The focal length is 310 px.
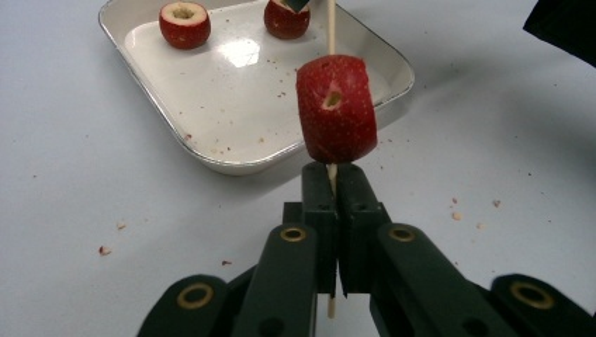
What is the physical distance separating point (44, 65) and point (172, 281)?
0.476 ft

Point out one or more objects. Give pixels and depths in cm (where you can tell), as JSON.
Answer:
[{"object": "thin wooden skewer", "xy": [332, 27]}, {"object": "tray", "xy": [211, 159], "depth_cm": 12.7}]

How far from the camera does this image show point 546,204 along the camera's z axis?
0.17m

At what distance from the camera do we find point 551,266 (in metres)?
0.15

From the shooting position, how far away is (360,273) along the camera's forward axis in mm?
75

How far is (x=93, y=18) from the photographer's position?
196 mm

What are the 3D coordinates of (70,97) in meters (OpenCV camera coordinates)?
(-0.118, -0.037, 0.157)

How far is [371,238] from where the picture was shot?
0.07m

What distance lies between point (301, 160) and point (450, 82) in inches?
5.59

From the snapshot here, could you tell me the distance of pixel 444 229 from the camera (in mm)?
149

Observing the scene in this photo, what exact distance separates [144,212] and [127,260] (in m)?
0.02

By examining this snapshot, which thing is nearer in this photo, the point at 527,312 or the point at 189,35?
the point at 527,312

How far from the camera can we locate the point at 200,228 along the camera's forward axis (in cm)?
12.9

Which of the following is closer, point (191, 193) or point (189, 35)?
point (191, 193)

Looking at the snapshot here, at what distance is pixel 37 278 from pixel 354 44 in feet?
0.71

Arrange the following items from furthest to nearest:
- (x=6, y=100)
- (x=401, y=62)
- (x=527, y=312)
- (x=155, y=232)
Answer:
(x=401, y=62), (x=6, y=100), (x=155, y=232), (x=527, y=312)

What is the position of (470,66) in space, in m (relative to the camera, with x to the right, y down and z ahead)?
(0.137, -0.082, 0.242)

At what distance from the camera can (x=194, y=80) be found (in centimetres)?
17.5
